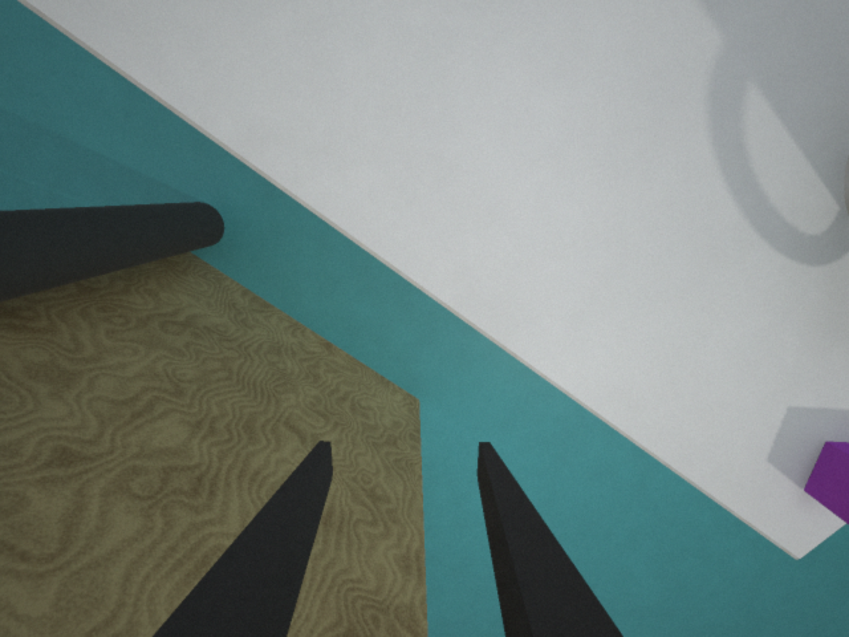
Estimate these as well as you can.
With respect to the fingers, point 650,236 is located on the right.
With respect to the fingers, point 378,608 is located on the left.
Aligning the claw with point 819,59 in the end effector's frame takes 14.8cm to the right and 12.6cm up.
